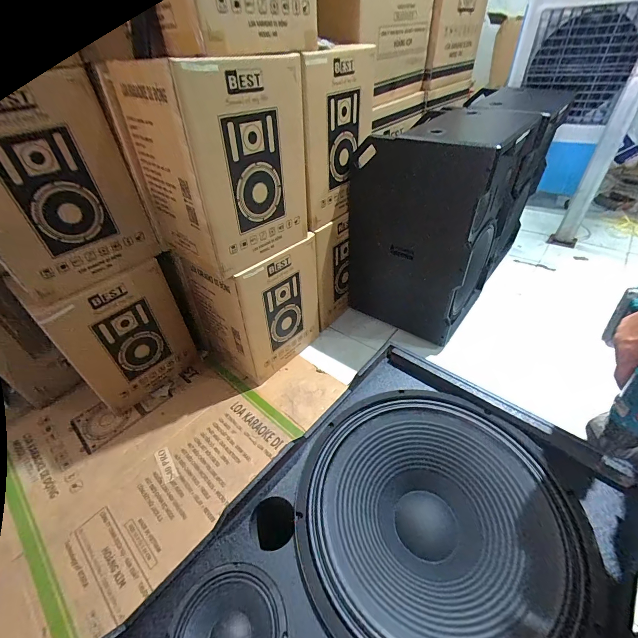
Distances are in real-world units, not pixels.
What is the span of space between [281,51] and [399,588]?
1.205 metres

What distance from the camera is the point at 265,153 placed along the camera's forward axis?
36.24 inches

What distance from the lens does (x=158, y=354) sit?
129.6cm

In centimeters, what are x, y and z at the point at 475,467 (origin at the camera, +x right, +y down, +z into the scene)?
(29.4, 27.8, 60.4)

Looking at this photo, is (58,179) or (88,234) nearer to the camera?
(58,179)

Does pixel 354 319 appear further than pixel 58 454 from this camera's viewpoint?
Yes

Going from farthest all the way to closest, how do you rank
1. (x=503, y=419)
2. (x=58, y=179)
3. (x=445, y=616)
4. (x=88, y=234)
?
(x=88, y=234) → (x=58, y=179) → (x=503, y=419) → (x=445, y=616)

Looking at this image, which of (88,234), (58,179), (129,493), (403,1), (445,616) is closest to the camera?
(445,616)

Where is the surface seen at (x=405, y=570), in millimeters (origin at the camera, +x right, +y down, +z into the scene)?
(139, 403, 515)

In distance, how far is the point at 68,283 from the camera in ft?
3.125

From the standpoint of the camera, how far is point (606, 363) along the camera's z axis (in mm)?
1645

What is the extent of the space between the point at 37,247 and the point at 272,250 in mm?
647

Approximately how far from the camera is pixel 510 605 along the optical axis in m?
0.455

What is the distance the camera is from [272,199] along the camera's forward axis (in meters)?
1.016

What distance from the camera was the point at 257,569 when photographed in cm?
48.7

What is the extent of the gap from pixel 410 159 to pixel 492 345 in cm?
114.2

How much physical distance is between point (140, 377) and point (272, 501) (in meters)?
0.935

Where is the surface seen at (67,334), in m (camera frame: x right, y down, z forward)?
(-0.802, 0.051, 1.024)

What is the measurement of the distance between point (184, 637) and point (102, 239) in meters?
0.980

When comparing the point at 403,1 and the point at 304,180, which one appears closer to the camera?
the point at 304,180

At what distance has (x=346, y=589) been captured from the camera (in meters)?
0.463

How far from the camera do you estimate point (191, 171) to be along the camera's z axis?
0.760m

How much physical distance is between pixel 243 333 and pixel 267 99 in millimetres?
704
